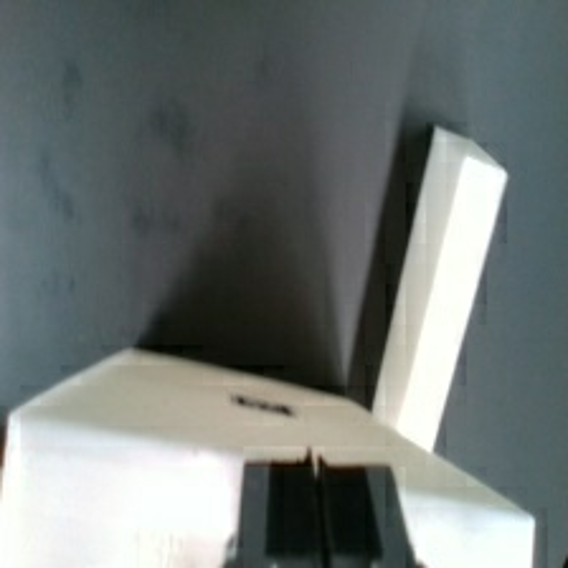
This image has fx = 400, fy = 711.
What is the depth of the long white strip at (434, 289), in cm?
18.9
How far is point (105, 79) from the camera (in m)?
0.175
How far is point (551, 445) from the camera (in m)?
0.257
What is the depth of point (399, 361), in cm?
20.9
